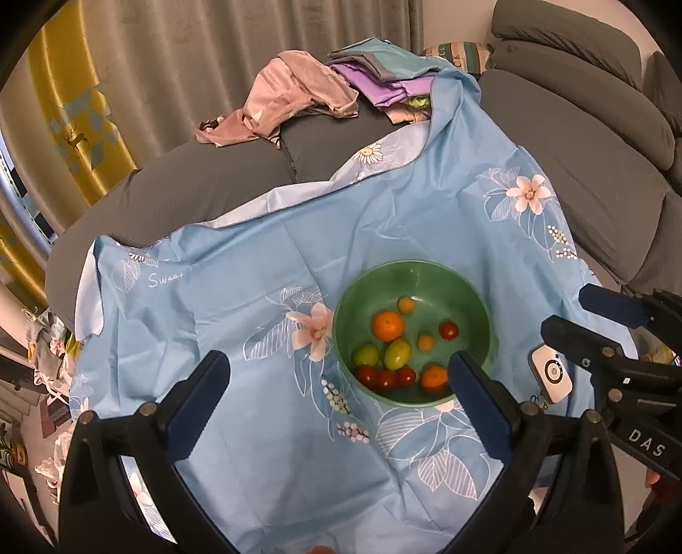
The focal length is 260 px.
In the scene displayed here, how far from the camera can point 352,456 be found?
0.27 metres

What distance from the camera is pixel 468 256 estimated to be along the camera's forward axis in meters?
0.46

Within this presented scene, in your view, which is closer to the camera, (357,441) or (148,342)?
(357,441)

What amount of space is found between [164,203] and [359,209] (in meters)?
0.43

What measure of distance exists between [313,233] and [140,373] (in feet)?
1.49

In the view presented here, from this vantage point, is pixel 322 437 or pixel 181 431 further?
pixel 322 437

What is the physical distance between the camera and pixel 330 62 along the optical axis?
1.735 feet

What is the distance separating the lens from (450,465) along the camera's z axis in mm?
252

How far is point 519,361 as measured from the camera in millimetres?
328

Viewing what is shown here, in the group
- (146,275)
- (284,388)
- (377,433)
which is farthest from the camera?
(146,275)

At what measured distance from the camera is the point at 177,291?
1.556 feet

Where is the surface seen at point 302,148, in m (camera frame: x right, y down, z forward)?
(-0.089, -0.294, 0.533)

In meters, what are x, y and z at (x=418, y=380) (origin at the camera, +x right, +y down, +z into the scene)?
(0.105, 0.140, 0.329)

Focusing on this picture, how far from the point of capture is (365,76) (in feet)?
1.62

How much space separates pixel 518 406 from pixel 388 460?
0.28 m

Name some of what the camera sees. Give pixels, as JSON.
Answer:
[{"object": "green bowl", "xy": [482, 298]}, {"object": "soft sofa", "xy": [597, 141]}]

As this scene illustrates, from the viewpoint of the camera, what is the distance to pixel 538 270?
41.2 cm

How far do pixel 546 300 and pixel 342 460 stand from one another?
1.453 feet
